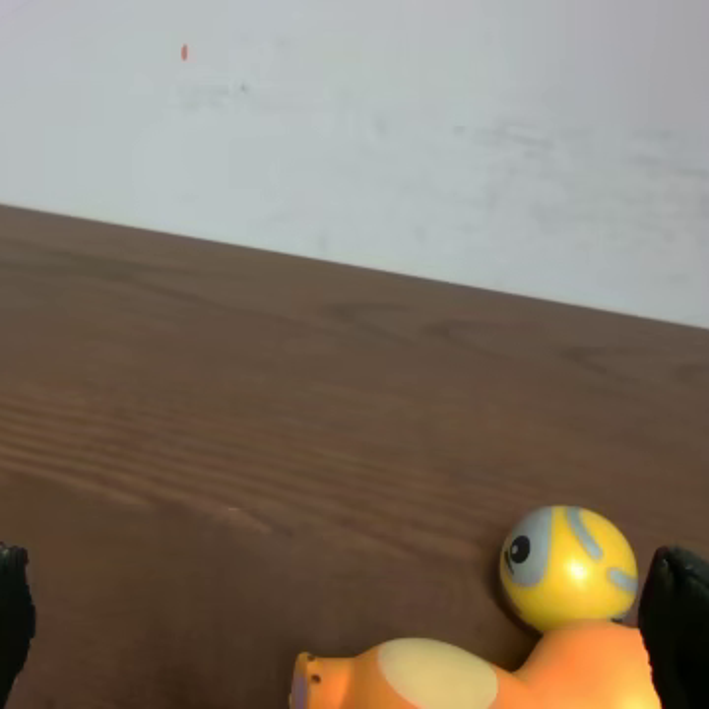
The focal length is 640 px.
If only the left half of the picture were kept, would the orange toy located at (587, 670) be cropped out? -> yes
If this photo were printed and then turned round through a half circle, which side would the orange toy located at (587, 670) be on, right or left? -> left
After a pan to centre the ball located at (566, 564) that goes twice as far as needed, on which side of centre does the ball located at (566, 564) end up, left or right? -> left
